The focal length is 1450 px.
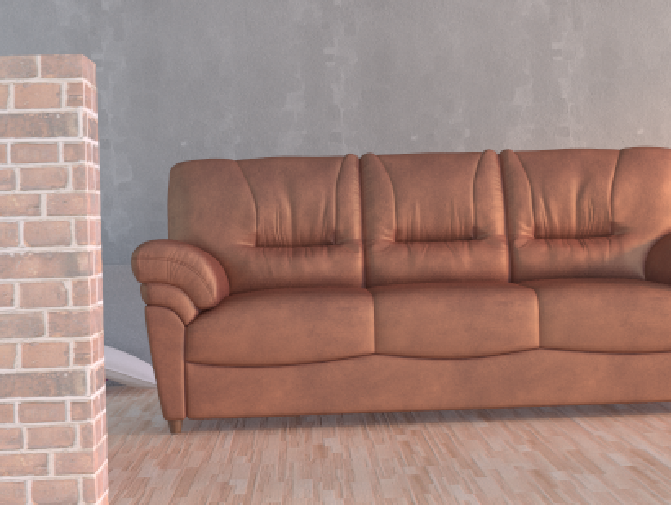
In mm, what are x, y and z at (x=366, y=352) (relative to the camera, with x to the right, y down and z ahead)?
(106, 335, 4893)

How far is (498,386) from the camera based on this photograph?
491 centimetres

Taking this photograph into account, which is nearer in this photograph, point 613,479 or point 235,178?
point 613,479

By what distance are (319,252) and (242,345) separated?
2.52 feet

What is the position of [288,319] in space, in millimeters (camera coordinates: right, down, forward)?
(-157, 223, 4867)

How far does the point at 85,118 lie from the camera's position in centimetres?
297

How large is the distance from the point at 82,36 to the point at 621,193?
257 cm

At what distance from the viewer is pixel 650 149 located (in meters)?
5.74

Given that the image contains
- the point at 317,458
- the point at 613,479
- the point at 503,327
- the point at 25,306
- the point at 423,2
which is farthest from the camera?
the point at 423,2

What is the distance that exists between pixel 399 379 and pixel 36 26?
107 inches

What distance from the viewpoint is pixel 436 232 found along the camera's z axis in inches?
221

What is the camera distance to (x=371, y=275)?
5490mm

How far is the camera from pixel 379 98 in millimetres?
6619

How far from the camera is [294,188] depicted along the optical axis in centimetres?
561

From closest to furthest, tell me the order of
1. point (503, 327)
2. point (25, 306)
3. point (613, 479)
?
1. point (25, 306)
2. point (613, 479)
3. point (503, 327)

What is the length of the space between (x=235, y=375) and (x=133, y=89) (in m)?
2.14

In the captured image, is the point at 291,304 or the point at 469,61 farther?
the point at 469,61

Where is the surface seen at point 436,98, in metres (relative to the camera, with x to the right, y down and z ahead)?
(0.47, -0.71, 6.63)

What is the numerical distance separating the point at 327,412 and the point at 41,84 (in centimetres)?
221

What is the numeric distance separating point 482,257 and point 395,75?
4.68ft

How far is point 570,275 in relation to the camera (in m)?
5.50

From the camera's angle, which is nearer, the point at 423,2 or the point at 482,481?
the point at 482,481

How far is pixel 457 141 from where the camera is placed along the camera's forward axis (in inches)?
261
